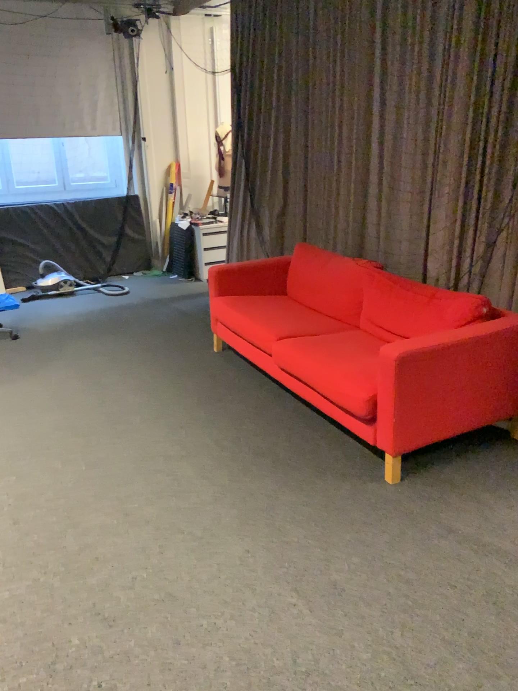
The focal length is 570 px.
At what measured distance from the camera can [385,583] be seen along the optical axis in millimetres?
2006

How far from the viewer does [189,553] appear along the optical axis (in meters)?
2.18

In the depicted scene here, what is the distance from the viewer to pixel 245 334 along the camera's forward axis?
3652 mm

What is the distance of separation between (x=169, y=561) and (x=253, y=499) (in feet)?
1.61

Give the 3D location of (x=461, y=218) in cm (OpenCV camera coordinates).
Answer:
(114, -67, 322)

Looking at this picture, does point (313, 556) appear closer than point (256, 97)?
Yes

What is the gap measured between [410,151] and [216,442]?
7.07 ft

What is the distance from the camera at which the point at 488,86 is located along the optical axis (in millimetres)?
2955

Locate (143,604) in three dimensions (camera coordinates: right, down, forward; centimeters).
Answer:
(-39, 90, 195)

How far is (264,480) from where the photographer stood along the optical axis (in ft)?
8.66

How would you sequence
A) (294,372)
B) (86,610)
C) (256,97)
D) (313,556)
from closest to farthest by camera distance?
(86,610)
(313,556)
(294,372)
(256,97)

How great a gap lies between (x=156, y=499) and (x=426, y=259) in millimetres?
2160

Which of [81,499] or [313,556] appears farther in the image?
[81,499]

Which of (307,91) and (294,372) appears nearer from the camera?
(294,372)

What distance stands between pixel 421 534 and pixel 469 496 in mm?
355

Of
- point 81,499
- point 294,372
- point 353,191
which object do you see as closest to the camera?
point 81,499

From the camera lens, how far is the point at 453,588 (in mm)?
1971

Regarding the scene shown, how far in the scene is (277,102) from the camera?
4.75 metres

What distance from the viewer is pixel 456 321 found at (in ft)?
9.09

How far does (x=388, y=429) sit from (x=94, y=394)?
1930mm

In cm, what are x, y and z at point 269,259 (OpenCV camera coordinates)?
(9, -59, 434)

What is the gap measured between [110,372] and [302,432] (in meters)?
1.53

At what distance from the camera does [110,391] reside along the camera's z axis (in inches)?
142
